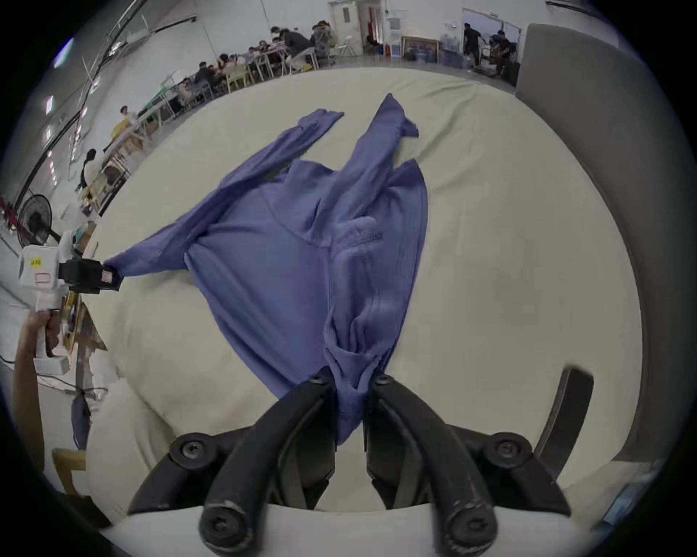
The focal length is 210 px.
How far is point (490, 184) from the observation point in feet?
0.826

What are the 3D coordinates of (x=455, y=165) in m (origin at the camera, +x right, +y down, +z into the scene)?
(0.173, -0.183, 0.271)

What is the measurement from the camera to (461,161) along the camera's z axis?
0.894ft

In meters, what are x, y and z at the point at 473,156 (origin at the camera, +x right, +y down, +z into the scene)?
(0.218, -0.213, 0.275)

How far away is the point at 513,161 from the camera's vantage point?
267mm

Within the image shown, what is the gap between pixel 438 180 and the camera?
10.48 inches

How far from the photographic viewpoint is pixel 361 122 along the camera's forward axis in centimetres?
32.6

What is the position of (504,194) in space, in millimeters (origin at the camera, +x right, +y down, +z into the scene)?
(242, -131, 242)

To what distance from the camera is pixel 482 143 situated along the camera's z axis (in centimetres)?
29.2

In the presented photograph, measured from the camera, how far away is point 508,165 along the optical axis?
10.37 inches

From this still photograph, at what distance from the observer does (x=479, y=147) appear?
287 mm

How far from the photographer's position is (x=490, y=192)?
0.811 ft
